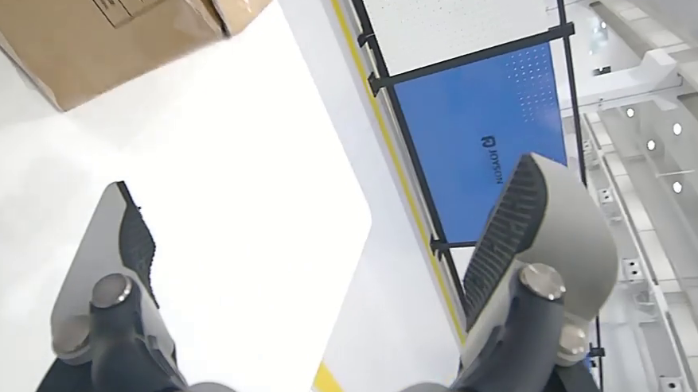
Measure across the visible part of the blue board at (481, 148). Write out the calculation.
Physical size ≈ 95.8 cm
Opposite edges: (422, 166), (561, 126)
Size in pixels = √((561 − 422)² + (166 − 126)²) = 145 px
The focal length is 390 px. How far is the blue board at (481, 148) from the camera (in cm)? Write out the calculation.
Distance = focal length × physical size / size in pixels = 390 × 95.8 / 145 = 257.7 cm
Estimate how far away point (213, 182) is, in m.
0.384
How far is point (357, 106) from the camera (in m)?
2.226
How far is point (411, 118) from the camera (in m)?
2.717
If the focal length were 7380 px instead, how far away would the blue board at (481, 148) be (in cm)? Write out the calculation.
Distance = focal length × physical size / size in pixels = 7380 × 95.8 / 145 = 4875.9 cm
